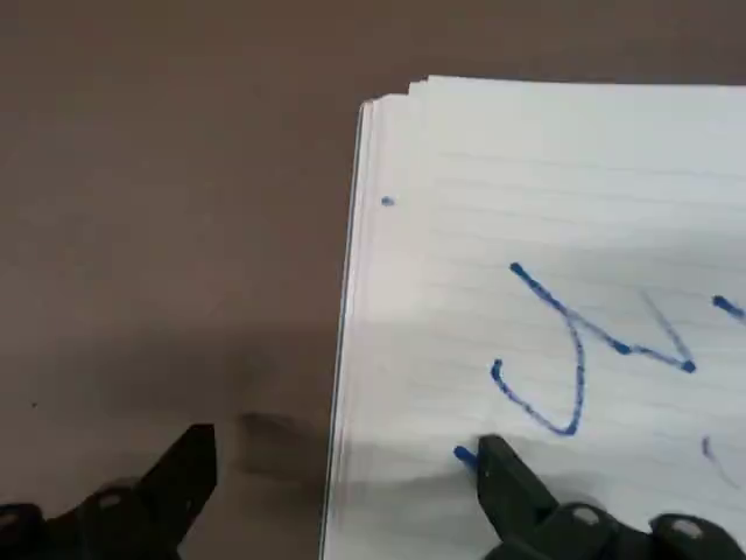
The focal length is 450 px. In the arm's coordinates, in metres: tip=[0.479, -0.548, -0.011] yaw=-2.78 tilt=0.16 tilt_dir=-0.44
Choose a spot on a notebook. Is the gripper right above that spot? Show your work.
Notebook: at (544, 282)
Going straight down, the gripper lands at: (351, 433)
Offset right in the picture ≈ 0.061 m
Offset up in the picture ≈ 0.052 m
Picture right, in the arm's axes = (cos(yaw), sin(yaw)) = (cos(-2.78), sin(-2.78)) = (-0.935, -0.354)
Picture up, in the arm's axes = (-sin(yaw), cos(yaw)) = (0.354, -0.935)
Move = offset right * picture right + offset up * picture up = 0.061 * (-0.935, -0.354) + 0.052 * (0.354, -0.935) = (-0.039, -0.070) m
New position = tip + move = (0.479, -0.548) + (-0.039, -0.070) = (0.440, -0.618) m
Distance to move = sqrt((-0.039)^2 + (-0.070)^2) = 0.080 m
Lined up (within 0.02 m)? 0.080 >= 0.02, so no
